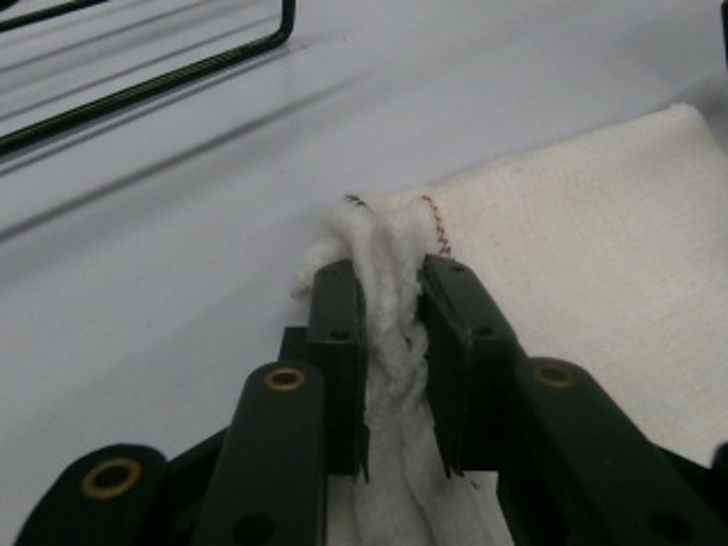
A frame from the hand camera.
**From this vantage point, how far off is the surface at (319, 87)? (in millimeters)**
Depth: 156 millimeters.

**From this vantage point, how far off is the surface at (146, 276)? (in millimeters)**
Depth: 115 millimeters.

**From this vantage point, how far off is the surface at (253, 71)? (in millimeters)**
Depth: 155 millimeters.

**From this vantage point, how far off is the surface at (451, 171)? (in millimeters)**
Depth: 146 millimeters.

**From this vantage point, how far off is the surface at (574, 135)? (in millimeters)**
Depth: 161 millimeters.

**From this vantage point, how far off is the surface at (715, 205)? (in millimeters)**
Depth: 118 millimeters.

